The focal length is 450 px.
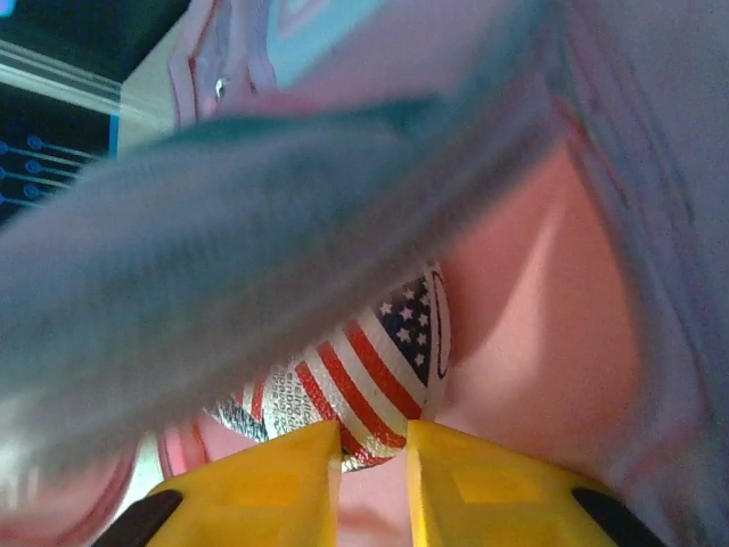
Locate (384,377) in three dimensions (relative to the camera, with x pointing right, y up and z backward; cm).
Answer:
(0.4, -2.2, -9.6)

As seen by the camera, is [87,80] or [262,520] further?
[87,80]

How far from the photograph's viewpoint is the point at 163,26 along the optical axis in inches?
22.57

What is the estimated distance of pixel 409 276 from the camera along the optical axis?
10.5 cm

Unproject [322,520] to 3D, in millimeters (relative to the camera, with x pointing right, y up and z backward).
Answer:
(-6, -36, -66)

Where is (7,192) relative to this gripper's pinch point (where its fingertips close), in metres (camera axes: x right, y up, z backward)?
(-0.506, 0.156, -0.527)

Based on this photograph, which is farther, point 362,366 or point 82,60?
point 82,60

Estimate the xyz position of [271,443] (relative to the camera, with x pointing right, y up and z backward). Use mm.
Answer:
(-17, -30, -79)

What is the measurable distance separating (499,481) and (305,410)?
0.147 feet

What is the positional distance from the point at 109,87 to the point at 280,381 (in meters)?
0.768

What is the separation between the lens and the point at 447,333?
107mm

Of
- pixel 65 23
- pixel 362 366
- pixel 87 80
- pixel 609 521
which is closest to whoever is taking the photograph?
pixel 609 521

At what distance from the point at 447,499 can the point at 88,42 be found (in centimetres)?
75.8

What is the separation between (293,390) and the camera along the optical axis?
100 mm

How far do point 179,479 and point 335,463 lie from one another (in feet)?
0.091

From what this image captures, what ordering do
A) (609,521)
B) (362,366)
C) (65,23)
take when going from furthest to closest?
(65,23)
(362,366)
(609,521)

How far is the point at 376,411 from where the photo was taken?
9.6 centimetres

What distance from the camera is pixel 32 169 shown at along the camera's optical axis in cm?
64.2

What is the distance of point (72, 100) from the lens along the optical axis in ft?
2.185

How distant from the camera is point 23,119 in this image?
63.9 centimetres

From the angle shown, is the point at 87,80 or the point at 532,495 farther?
the point at 87,80

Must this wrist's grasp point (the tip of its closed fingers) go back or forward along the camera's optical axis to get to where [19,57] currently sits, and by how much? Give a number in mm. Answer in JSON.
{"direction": "forward", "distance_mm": 520}

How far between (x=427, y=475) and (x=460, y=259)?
0.192ft

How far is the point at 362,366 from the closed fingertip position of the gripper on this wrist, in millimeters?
16

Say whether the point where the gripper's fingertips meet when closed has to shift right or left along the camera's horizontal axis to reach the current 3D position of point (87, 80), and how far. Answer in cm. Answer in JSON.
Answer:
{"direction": "left", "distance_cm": 42.4}

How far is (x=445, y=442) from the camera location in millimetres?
79

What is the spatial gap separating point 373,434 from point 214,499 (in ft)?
0.131
